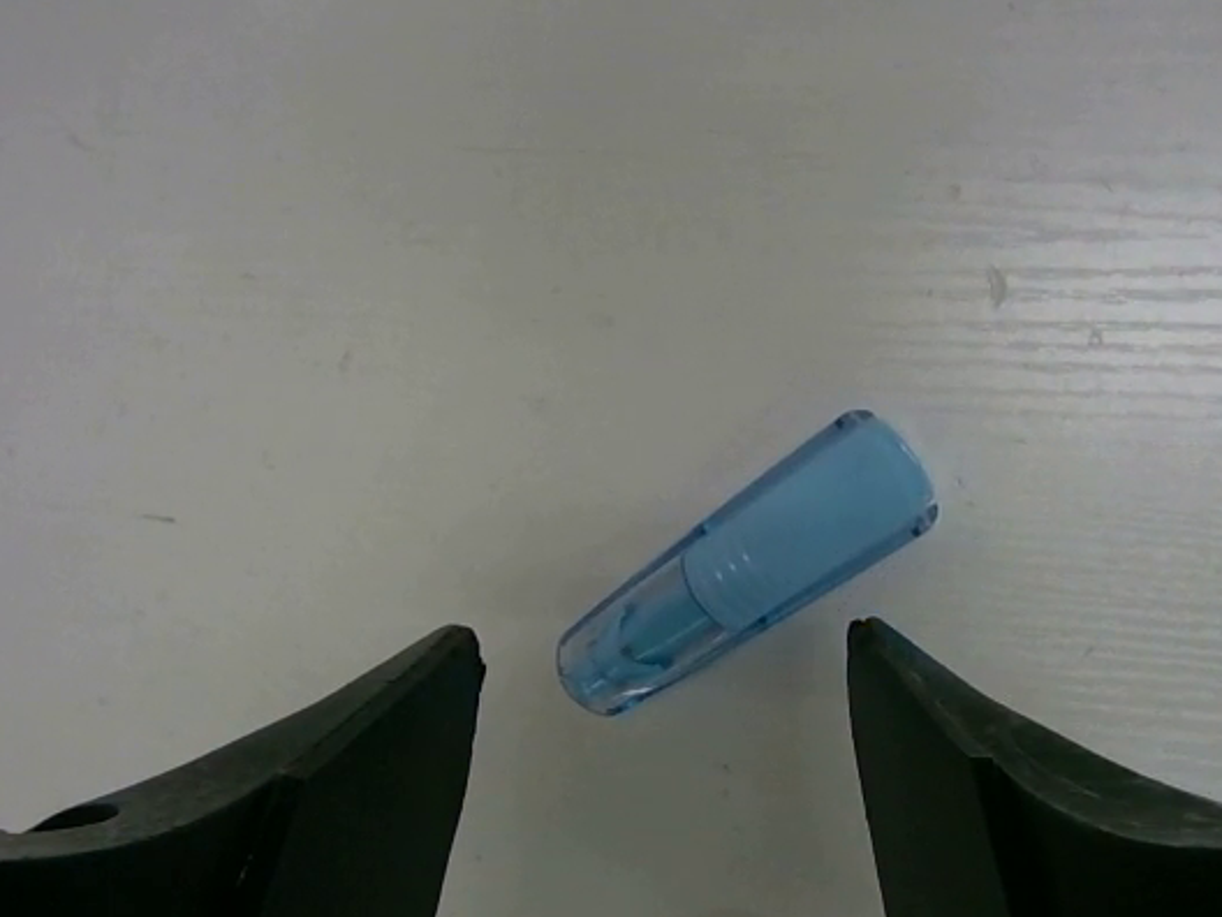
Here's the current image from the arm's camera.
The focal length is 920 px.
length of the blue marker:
8.4 centimetres
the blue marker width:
2.4 centimetres
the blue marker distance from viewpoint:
16.8 centimetres
